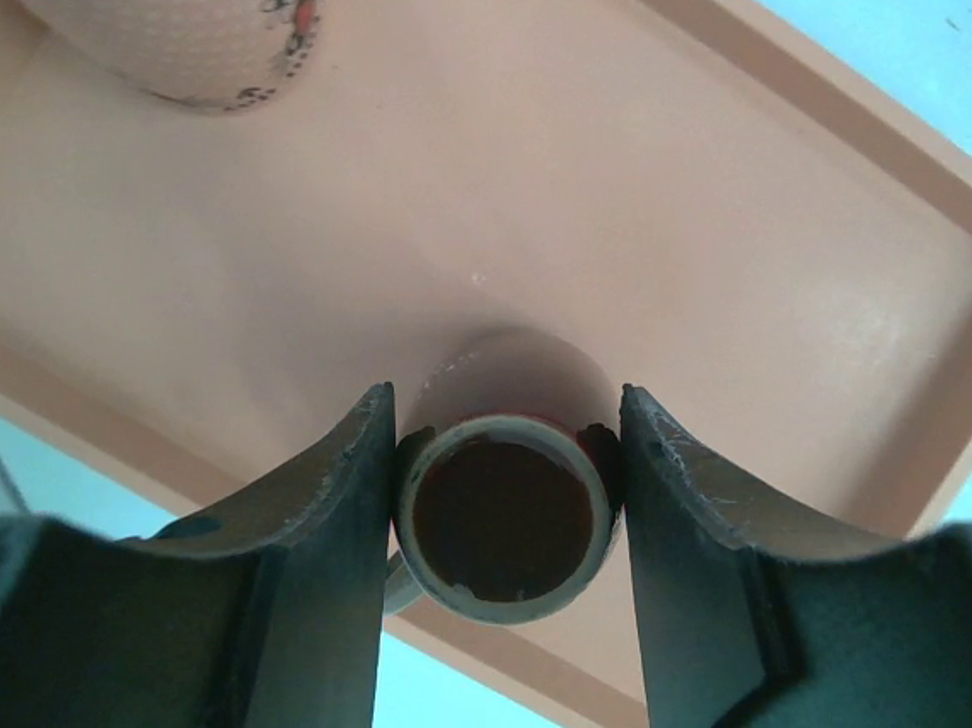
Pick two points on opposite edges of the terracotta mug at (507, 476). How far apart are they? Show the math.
Real span ≈ 4.1 cm
Opposite edges: (400, 466), (619, 487)
Span in the image = sqrt((619 - 400)^2 + (487 - 466)^2) = 220 px
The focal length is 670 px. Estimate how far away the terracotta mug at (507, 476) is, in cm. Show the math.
Distance = focal length * real span / span in the image = 670 * 4.1 / 220 = 12.5 cm
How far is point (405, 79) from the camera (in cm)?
21.7
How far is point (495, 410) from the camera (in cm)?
12.3
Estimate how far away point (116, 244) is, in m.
0.220
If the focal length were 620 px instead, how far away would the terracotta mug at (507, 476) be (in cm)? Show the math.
Distance = focal length * real span / span in the image = 620 * 4.1 / 220 = 11.6 cm
